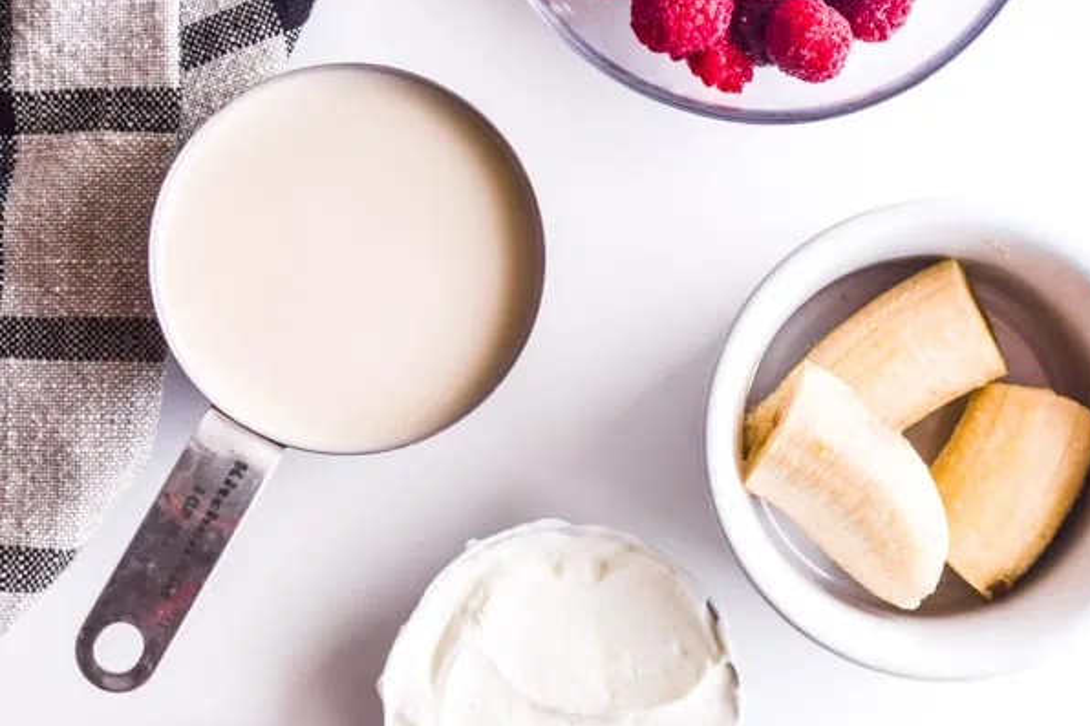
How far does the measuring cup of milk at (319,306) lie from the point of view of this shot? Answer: 47.4 cm
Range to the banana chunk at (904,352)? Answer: 47.2 cm
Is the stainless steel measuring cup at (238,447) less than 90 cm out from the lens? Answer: Yes
